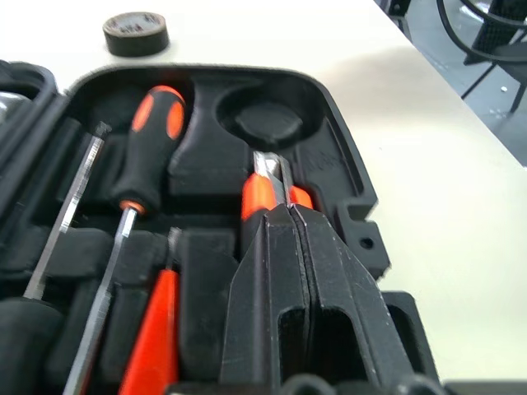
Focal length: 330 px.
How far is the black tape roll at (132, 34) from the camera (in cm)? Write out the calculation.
Actual size ≈ 4.6 cm
Opposite edges: (105, 37), (166, 31)
Size in the image = √((166 − 105)² + (37 − 31)²) = 61 px
Depth = focal length × actual size / size in the image = 330 × 4.6 / 61 = 24.9 cm
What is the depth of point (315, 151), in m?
0.154
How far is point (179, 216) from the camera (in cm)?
14.0
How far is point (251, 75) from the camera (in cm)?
18.8
